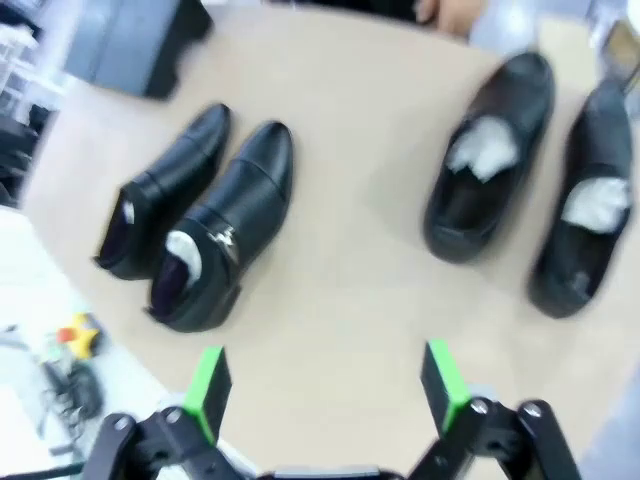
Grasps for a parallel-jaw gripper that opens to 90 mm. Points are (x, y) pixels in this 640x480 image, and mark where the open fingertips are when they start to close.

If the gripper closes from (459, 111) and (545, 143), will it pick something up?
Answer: Yes

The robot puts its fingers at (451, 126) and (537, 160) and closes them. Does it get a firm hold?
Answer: Yes

